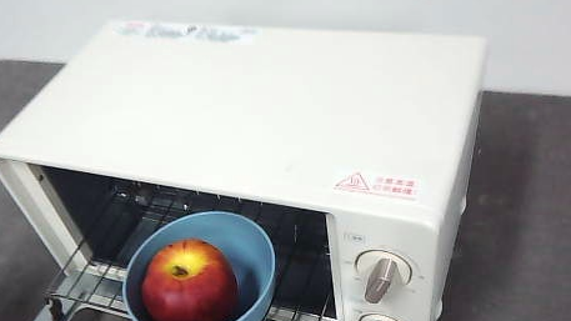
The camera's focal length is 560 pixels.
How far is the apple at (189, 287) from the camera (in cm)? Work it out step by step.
Real size: about 6.6 cm
Edges: (147, 309), (230, 268)
Size in the image = sqrt((230 - 147)^2 + (309 - 268)^2) = 93 px
Distance from the camera = focal length * real size / size in the image = 560 * 6.6 / 93 = 39.7 cm
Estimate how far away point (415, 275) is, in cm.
36.6
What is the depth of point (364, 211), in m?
0.34
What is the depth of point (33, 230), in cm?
68.6
